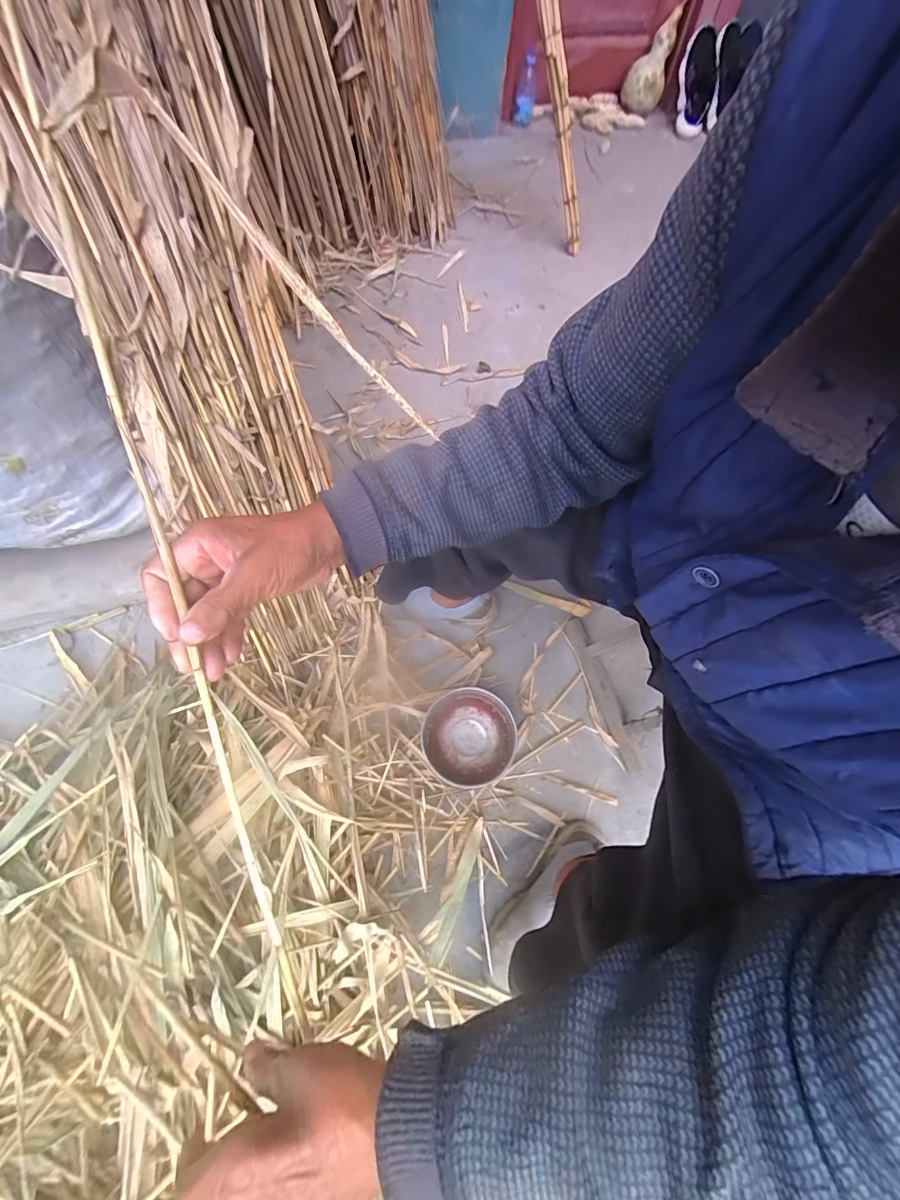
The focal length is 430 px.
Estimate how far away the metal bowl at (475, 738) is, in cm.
76.4
